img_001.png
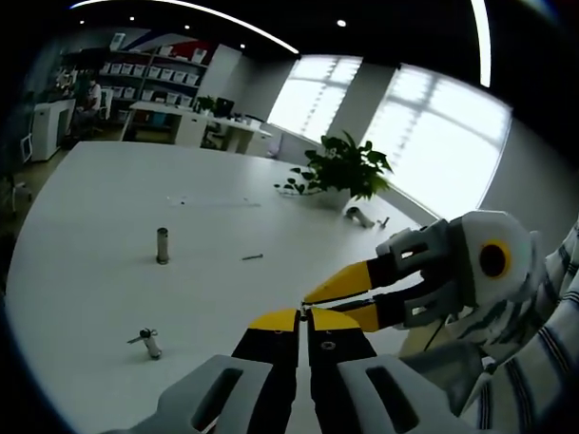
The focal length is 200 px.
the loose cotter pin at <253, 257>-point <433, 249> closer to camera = point <433, 249>
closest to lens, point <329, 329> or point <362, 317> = point <329, 329>
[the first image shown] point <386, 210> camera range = 59in
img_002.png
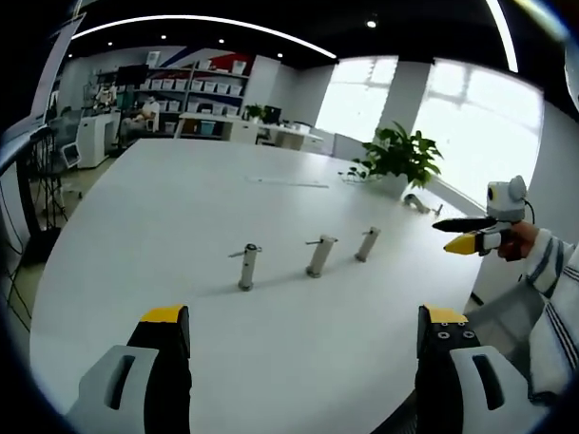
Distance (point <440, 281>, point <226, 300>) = 17in
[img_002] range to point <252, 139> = 109in
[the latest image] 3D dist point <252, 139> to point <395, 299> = 114in
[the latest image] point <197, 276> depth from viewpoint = 9in
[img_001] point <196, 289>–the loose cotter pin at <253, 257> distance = 6in
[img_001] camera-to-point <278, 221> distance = 24in
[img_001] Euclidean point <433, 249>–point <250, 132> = 131in
